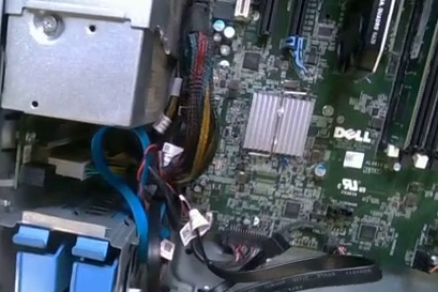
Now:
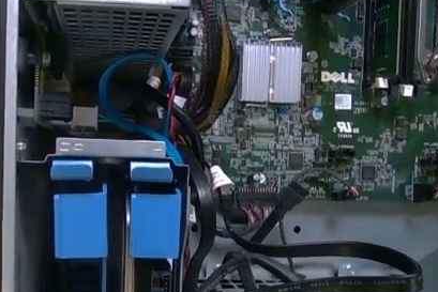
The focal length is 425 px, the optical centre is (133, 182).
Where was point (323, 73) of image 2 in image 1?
[338, 129]
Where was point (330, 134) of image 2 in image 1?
[333, 189]
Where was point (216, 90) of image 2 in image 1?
[196, 156]
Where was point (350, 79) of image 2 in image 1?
[366, 138]
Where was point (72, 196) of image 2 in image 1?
[31, 255]
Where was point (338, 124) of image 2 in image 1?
[344, 181]
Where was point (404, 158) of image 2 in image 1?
[410, 224]
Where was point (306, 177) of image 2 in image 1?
[301, 226]
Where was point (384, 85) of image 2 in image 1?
[395, 153]
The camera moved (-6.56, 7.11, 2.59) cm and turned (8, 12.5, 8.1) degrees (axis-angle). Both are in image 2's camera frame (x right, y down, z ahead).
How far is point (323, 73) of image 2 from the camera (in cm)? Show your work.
Same point in image 1: (338, 129)
Lens distortion: small
Without the rotation = (338, 129) rotated by (-8, -12.5, -8.1) degrees = (227, 171)
Shift in y = 171 - 73 = 98 px
Pixels from centre = 171 - 182 = -11 px
Depth = (focal length × move down - pixels from centre × move ahead) / shift = (425 × 7.11 - (-11) × 2.59) / 98 = (3021.75 - (-28.49)) / 98 = 3050.24 / 98 = 31.1 cm
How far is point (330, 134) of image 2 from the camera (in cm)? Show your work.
Same point in image 1: (333, 189)
Lens distortion: small
Without the rotation = (333, 189) rotated by (-8, -12.5, -8.1) degrees = (233, 226)
Shift in x = 233 - 330 = -97 px
Pixels from centre = 233 - 133 = 100 px
Depth = (focal length × move right - pixels from centre × move ahead) / shift = (425 × (-6.56) - 100 × 2.59) / (-97) = (-2788 - 259) / (-97) = -3047 / (-97) = 31.4 cm
